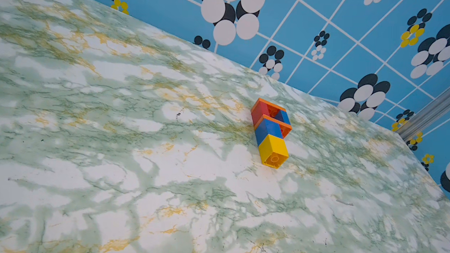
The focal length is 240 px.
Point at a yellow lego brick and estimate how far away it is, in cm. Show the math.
Position in the image: (273, 148)
Opposite edges: (262, 162), (283, 140)
Apparent size = √((283 - 262)² + (162 - 140)²) = 30 px
Real size ≈ 5.2 cm
Distance from the camera = focal length × real size / apparent size = 240 × 5.2 / 30 = 41.6 cm
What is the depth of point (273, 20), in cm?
59.0
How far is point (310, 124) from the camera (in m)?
0.572
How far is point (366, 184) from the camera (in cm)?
51.8
